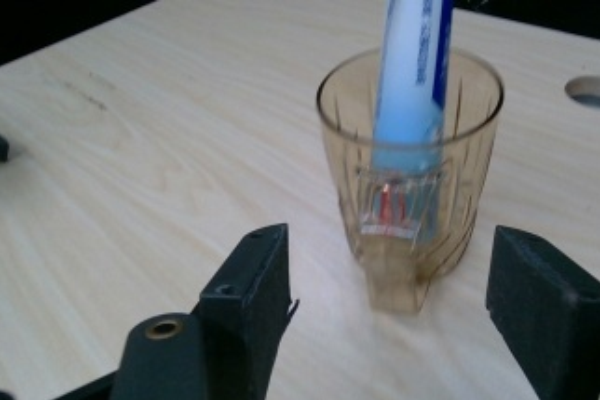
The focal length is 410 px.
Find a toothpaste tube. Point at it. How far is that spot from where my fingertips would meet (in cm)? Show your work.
Where the fingertips would meet: pixel (381, 246), depth: about 11.2 cm
Toothpaste tube: pixel (414, 51), depth: about 16.2 cm
Ahead = object depth - fingertip depth = 16.2 - 11.2 = 5.0 cm
Right of the fingertips: about 1.7 cm
Down from the fingertips: about -7.5 cm
Straight-line distance = sqrt(ahead^2 + right^2 + down^2) = sqrt(5.0^2 + 1.7^2 + (-7.5)^2) = 9.2 cm
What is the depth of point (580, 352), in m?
0.070
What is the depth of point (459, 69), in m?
0.190
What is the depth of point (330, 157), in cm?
17.9
